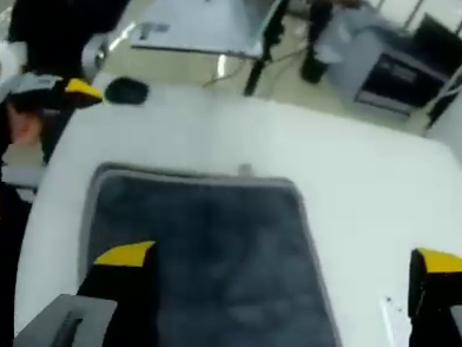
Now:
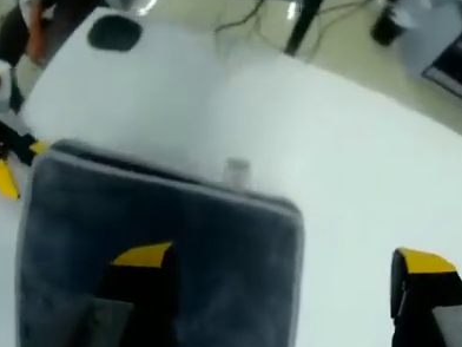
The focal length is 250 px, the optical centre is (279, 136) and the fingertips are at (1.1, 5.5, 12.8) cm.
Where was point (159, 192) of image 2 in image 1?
[194, 188]
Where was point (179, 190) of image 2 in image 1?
[209, 185]
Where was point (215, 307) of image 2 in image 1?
[258, 256]
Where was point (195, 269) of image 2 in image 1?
[235, 233]
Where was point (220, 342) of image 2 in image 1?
[269, 283]
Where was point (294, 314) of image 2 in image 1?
[314, 257]
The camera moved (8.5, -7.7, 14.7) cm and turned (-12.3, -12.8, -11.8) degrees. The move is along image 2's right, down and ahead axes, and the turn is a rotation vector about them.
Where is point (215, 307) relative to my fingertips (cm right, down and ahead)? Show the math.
In image 1: (258, 256)
Lens distortion: too large to triangulate
Depth ≈ 20.2 cm
Right of the camera ≈ -6.5 cm
Down from the camera ≈ 17.2 cm
From the fingertips = (right, down, depth) - fingertips = (-6.5, 17.2, 20.2) - (1.1, 5.5, 12.8) = (-7.6, 11.7, 7.4) cm
Between the fingers? no
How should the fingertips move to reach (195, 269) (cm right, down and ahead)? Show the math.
In image 1: (235, 233)
Lens distortion: too large to triangulate
Depth ≈ 21.4 cm
Right of the camera ≈ -8.5 cm
Down from the camera ≈ 13.3 cm
From the fingertips = (right, down, depth) - fingertips = (-8.5, 13.3, 21.4) - (1.1, 5.5, 12.8) = (-9.6, 7.8, 8.6) cm
Between the fingers? no
